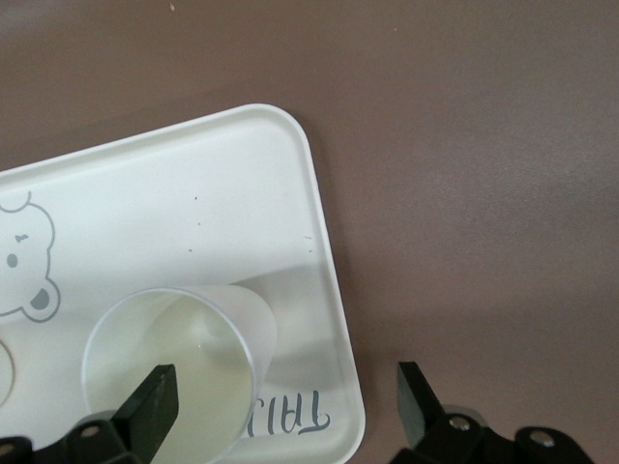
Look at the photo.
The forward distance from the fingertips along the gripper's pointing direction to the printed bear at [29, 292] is 9.7 cm.
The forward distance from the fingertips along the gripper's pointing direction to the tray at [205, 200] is 8.4 cm.
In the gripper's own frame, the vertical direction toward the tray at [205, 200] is up.
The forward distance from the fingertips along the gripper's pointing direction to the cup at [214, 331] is 7.2 cm.
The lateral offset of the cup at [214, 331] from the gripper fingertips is 5.0 cm to the left.
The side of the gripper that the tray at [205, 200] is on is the left.
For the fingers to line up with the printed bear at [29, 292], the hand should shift 18.4 cm to the left.
